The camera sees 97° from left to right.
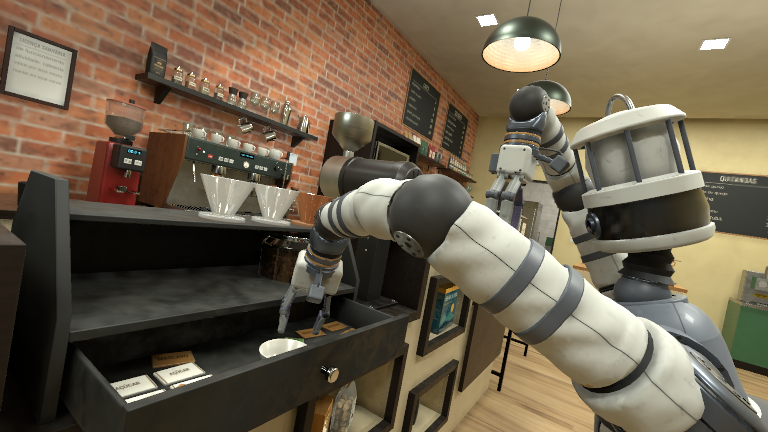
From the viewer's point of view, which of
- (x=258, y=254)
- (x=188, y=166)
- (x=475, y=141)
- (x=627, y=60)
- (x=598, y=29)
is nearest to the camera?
(x=258, y=254)

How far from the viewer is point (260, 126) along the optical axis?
108.69 inches

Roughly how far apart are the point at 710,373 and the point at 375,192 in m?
0.348

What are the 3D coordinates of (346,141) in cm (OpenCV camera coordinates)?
(-13.4, -26.7, 123.3)

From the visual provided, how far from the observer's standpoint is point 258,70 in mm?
2665

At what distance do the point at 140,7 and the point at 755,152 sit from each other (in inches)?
271.13

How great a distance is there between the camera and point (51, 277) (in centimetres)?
42.7

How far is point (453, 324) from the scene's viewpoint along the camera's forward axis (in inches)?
66.07

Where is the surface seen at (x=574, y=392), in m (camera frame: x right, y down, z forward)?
(1.480, 1.371, 2.671)

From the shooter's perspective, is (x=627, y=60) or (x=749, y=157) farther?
(x=749, y=157)

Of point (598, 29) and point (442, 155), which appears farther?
point (442, 155)

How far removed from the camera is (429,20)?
12.196ft

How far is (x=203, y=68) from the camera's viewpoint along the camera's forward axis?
7.638 ft

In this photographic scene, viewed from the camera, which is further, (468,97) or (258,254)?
(468,97)

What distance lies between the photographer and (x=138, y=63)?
2.023 metres

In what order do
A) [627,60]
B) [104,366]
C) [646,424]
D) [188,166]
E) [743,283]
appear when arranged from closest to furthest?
1. [646,424]
2. [104,366]
3. [188,166]
4. [627,60]
5. [743,283]

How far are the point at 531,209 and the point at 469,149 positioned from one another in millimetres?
3467

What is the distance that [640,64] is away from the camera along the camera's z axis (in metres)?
3.815

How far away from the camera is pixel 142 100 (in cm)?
207.1

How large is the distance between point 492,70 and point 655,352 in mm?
4956

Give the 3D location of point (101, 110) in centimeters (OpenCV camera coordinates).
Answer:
(-157.7, -58.9, 191.9)

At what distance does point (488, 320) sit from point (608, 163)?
1.687 meters

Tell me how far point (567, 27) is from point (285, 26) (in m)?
2.700
